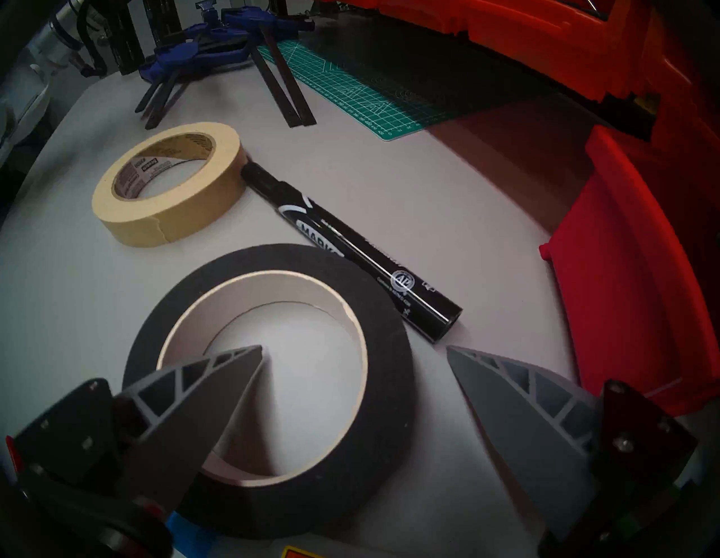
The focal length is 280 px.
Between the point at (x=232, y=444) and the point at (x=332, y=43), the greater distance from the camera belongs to the point at (x=332, y=43).
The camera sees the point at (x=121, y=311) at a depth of 138 millimetres.
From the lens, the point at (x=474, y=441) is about 100 millimetres away.
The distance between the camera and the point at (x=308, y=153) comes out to 211 millimetres.
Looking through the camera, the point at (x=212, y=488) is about 68 millimetres away.
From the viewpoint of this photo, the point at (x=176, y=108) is 289 millimetres away.
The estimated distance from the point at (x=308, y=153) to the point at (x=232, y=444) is 198 millimetres.
